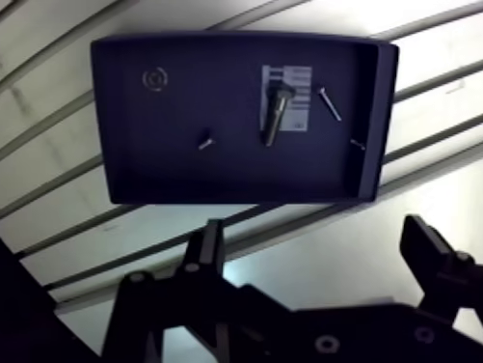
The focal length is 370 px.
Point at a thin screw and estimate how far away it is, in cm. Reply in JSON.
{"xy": [322, 89], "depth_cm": 26.1}
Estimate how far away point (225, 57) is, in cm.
25.2
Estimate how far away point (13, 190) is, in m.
0.299
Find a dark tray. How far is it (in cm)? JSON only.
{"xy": [178, 79], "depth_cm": 25.8}
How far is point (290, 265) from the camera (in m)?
0.338
